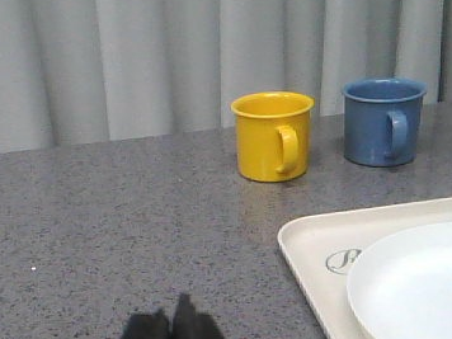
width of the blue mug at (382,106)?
67 millimetres
